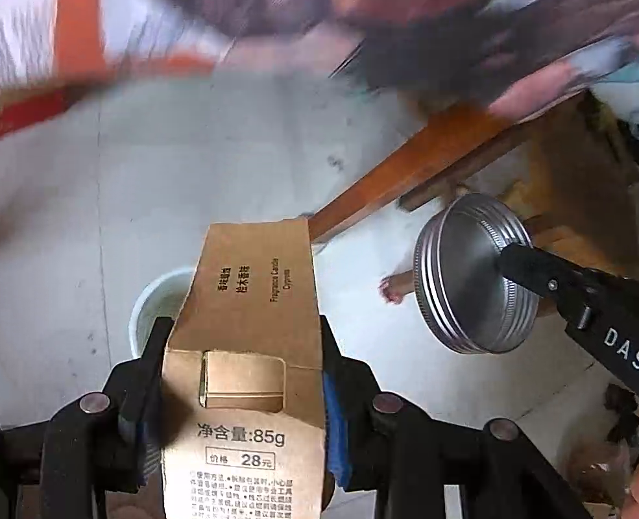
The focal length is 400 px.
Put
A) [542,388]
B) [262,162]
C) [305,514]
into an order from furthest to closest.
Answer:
[542,388]
[262,162]
[305,514]

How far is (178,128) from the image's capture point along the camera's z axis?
0.730 metres

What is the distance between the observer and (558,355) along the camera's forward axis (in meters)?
1.112

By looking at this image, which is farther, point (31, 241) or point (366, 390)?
point (31, 241)

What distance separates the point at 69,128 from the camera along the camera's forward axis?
0.627 m

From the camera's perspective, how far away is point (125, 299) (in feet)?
2.017

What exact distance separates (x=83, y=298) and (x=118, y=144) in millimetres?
304

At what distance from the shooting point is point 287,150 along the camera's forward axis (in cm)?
82.7

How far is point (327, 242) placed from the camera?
811mm

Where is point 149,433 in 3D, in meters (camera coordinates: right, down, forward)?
(-0.035, 0.039, 0.075)

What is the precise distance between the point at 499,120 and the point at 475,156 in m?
0.359

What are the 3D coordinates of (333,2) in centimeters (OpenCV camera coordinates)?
(1.2, -11.6, 15.5)

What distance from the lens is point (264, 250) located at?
13.5 cm

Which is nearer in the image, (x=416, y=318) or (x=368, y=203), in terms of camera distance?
(x=368, y=203)

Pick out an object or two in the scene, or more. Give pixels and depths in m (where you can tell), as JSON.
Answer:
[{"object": "white bin", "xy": [157, 310]}, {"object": "flattened brown cardboard box", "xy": [252, 394], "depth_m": 0.094}]

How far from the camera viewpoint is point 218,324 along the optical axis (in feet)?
0.337

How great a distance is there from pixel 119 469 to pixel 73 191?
27.45 inches

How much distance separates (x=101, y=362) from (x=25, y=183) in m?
0.357
